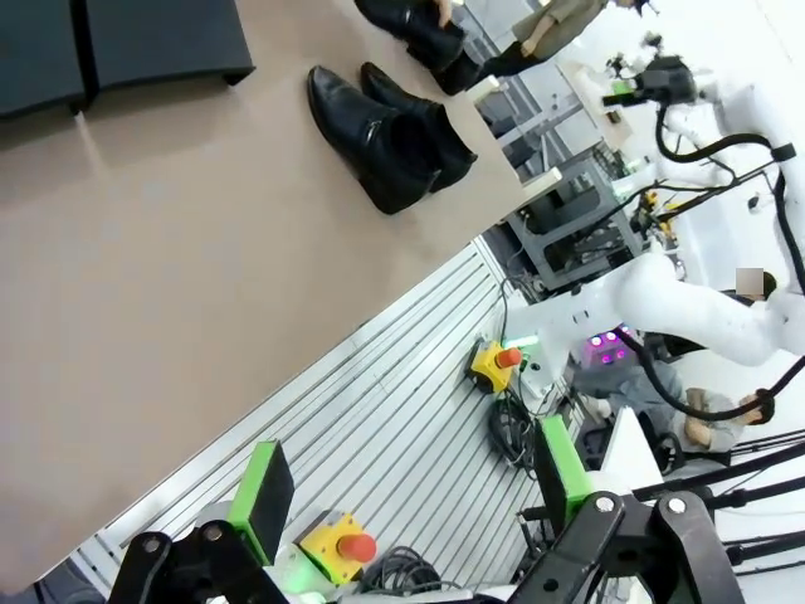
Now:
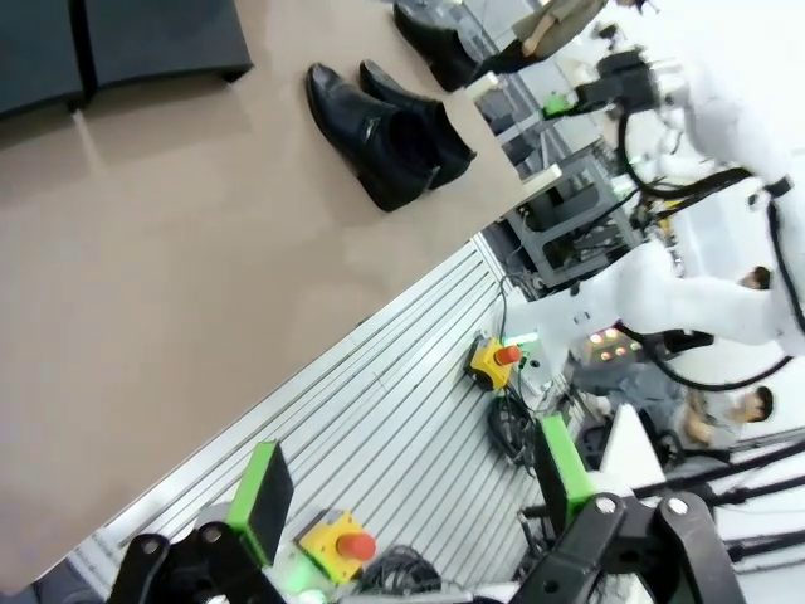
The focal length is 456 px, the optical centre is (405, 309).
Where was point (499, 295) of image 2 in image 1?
[500, 297]
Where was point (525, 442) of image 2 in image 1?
[525, 445]
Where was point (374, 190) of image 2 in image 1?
[374, 192]
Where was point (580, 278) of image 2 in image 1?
[581, 281]
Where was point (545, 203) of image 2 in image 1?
[546, 205]
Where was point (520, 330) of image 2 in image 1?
[520, 333]
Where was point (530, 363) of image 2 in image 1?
[530, 365]
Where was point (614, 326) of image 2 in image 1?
[616, 329]
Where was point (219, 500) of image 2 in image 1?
[220, 500]
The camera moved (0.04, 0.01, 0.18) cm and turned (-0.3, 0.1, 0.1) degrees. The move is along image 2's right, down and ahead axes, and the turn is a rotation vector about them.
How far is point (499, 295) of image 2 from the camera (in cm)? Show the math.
In image 1: (500, 297)
Lens distortion: small
Corrected for the turn = (500, 297) rotated by (0.3, -0.1, -0.1) degrees = (499, 294)
Parallax in y = 294 - 295 = -1 px, too small to triangulate
Depth by eye: about 108.3 cm
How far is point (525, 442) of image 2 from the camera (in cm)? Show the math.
In image 1: (525, 445)
Lens distortion: small
Corrected for the turn = (525, 445) rotated by (0.3, -0.1, -0.1) degrees = (524, 442)
Parallax in x = 524 - 525 = -1 px, too small to triangulate
Depth by eye: about 91.3 cm
